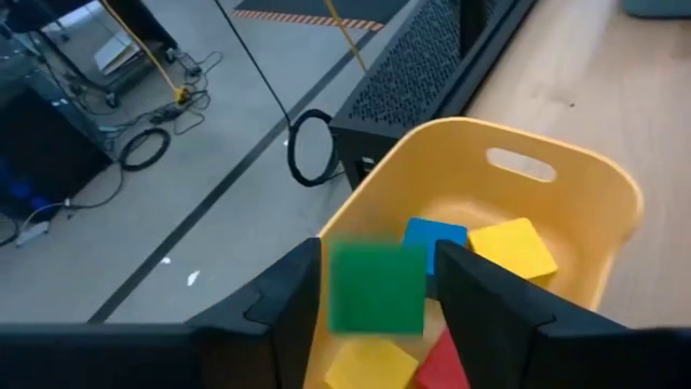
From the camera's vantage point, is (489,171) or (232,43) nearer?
(489,171)

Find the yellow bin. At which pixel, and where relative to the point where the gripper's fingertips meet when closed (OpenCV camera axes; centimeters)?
[605, 205], offset (9.8, -1.6, 3.6)

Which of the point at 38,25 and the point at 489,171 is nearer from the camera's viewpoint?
the point at 489,171

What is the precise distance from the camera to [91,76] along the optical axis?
227.4 centimetres

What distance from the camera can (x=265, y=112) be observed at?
1.74 m

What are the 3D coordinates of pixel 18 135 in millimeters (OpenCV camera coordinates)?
(-1546, -292, 1624)

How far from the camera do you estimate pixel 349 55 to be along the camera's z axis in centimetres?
189.5

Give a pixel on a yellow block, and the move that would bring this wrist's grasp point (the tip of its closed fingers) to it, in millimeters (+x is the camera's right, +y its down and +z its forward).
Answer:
[514, 249], offset (64, 4, 45)

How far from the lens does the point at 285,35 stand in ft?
7.33

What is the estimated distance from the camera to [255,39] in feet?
7.53

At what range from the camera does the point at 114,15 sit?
2.11 meters

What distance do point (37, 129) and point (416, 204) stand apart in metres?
2.13

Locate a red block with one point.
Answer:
(443, 362)

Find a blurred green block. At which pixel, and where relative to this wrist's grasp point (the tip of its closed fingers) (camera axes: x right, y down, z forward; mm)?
(376,286), offset (-2, 5, -14)

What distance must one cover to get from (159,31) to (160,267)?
5.968 feet

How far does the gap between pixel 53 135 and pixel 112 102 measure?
0.54 meters

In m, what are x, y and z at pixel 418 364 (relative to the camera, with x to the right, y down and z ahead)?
(0.028, 0.066, 0.137)

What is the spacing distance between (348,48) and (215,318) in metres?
2.07

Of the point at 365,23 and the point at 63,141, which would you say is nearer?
the point at 63,141

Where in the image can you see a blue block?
[434, 240]

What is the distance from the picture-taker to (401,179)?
17.9 cm

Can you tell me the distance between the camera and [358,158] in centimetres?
75.9
